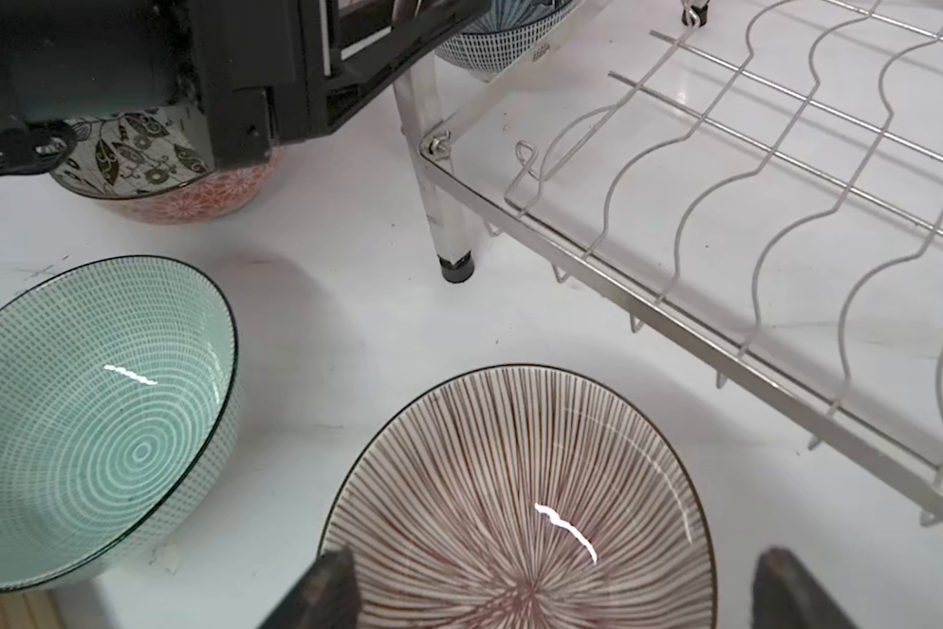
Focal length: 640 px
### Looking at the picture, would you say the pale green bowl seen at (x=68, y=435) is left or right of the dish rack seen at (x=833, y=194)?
left

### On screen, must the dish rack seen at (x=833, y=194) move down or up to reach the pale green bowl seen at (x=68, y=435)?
down

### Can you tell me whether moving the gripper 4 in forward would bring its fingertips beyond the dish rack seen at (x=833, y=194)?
No.

